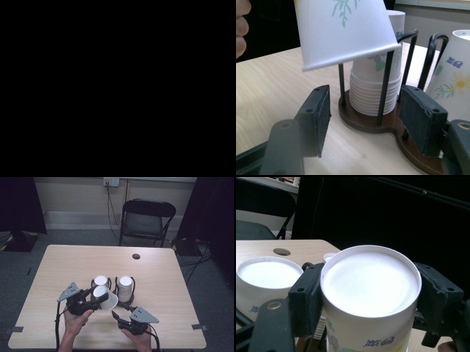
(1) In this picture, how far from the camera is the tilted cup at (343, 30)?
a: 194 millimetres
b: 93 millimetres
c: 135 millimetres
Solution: b
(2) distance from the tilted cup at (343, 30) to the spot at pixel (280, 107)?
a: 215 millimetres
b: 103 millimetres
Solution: a
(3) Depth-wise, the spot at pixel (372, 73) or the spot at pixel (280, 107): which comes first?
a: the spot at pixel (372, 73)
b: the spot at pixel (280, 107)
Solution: a
